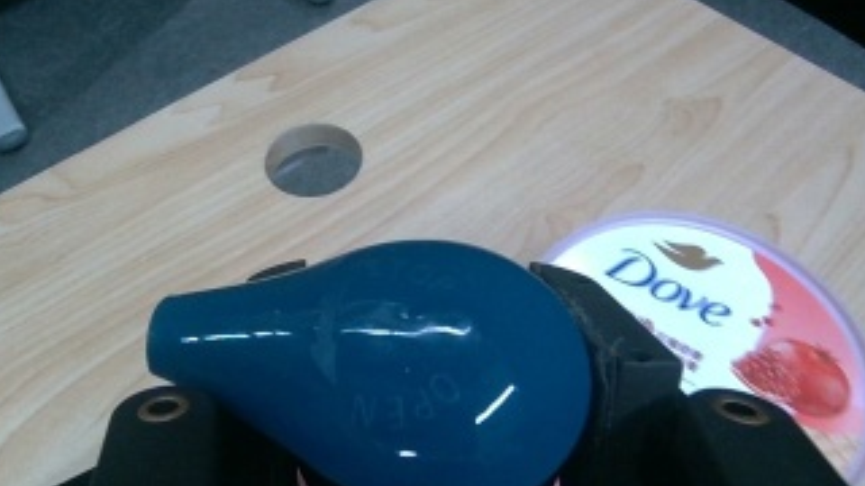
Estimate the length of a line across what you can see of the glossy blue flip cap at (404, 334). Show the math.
True size ≈ 3.7 cm
Endpoints: (302, 461), (474, 249)
Size in the image = √((474 - 302)² + (461 - 249)²) = 273 px
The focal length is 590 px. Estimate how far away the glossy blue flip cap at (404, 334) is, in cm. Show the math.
Depth = focal length · true size / size in the image = 590 · 3.7 / 273 = 8.0 cm
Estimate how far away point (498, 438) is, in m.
0.072
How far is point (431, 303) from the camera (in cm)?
7.7
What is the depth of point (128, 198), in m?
0.294
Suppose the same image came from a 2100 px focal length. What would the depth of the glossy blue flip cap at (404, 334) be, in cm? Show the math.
Depth = focal length · true size / size in the image = 2100 · 3.7 / 273 = 28.5 cm
